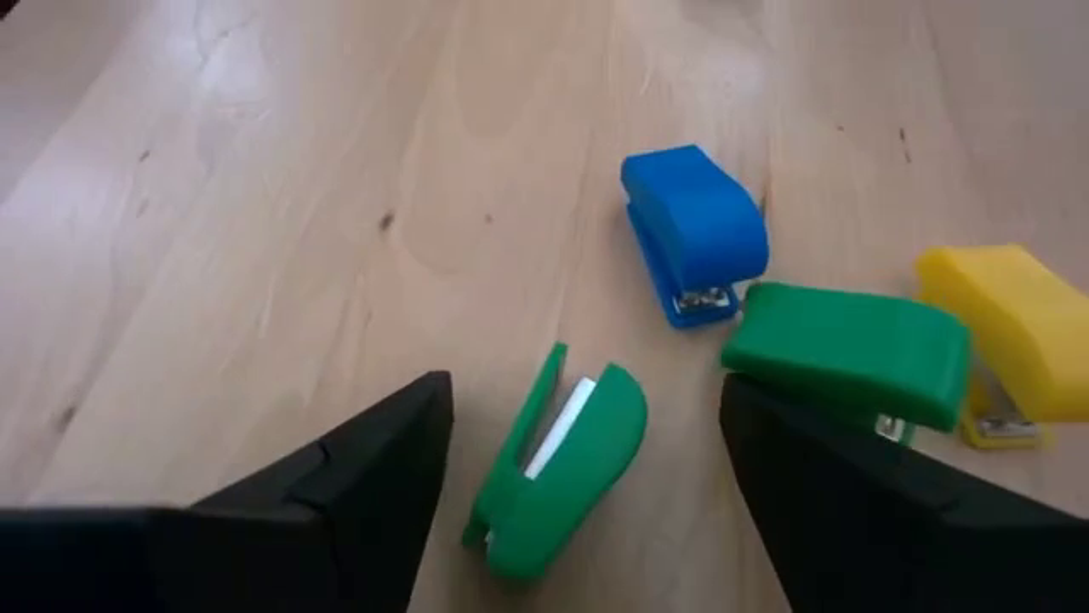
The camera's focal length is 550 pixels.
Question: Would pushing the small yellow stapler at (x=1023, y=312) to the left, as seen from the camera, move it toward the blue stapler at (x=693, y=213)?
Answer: yes

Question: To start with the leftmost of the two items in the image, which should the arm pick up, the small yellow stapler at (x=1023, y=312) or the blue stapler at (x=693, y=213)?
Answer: the blue stapler

